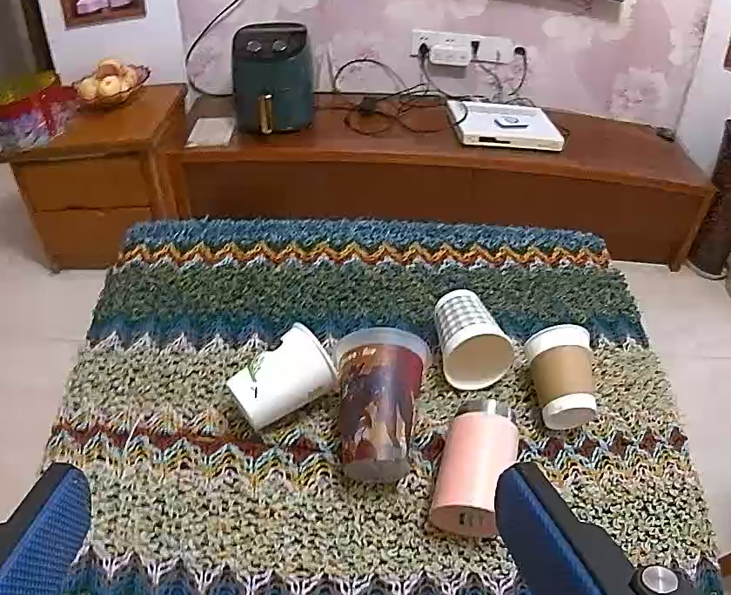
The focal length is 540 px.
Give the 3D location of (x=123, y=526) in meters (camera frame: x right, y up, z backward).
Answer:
(-0.204, -0.198, -0.395)

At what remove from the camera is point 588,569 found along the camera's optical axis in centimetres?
7.6

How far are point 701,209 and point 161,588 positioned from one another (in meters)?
1.85

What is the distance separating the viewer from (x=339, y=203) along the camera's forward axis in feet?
5.00

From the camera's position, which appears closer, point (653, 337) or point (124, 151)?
point (124, 151)

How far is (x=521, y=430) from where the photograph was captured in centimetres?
49.1

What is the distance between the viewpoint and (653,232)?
63.89 inches

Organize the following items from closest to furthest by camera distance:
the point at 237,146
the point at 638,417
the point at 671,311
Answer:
the point at 638,417 → the point at 237,146 → the point at 671,311

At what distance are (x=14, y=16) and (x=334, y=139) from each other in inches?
95.48

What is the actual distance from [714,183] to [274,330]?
5.646 ft

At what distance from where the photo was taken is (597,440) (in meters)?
0.48

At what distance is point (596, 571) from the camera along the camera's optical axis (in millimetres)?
74

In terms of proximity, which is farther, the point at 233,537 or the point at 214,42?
the point at 214,42

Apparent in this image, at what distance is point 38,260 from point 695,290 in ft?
7.57

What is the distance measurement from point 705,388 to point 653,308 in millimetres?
327

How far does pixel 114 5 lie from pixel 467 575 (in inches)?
67.51

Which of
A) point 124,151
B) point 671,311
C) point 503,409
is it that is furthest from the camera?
point 671,311

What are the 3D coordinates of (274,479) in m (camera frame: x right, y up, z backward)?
(-0.077, -0.159, -0.443)

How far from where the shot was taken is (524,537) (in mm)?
97

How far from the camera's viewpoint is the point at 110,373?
50.8 cm

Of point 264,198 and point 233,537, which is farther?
point 264,198

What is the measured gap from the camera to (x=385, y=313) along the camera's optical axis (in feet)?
1.94

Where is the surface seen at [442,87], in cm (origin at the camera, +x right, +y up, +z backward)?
(27.1, 69.4, -167.7)
